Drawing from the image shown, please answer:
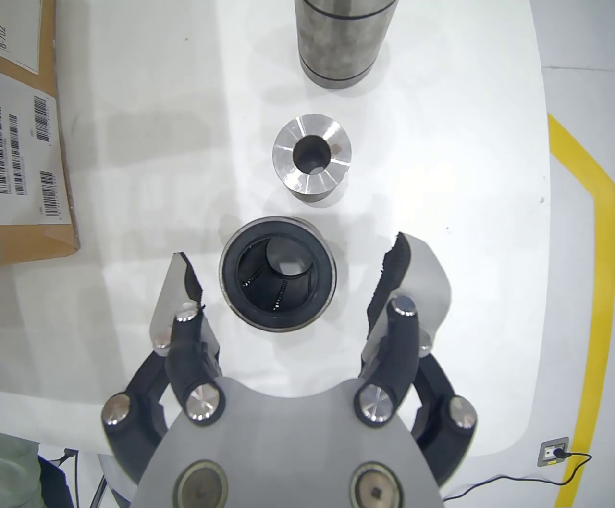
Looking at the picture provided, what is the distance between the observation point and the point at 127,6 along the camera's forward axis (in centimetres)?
15.4

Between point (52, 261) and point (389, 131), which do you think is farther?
point (52, 261)

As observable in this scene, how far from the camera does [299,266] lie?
0.535 ft

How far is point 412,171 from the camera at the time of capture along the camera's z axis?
0.495 feet

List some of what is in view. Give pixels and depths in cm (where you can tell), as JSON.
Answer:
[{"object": "black-lined sleeve", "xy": [278, 280]}, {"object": "tall grey cylinder", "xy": [344, 44], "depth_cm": 10.8}, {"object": "small steel bushing", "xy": [311, 163], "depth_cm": 11.3}]

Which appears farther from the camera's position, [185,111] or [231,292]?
[185,111]

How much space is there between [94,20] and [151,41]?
2.29 inches

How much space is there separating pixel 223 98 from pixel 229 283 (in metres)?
0.134

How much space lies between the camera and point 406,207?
0.154m

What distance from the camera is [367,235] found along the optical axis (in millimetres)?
159

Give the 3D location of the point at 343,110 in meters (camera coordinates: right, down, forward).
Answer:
(0.031, -0.091, 0.150)

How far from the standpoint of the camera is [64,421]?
0.665 feet

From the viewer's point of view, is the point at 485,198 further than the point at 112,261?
No

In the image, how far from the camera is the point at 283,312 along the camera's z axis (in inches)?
3.85

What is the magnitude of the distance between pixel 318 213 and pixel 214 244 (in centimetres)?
7.9

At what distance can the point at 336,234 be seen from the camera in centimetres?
16.1

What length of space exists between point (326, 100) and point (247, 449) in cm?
17.8

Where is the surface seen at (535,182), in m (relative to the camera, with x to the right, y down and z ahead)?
(0.166, -0.044, 0.144)
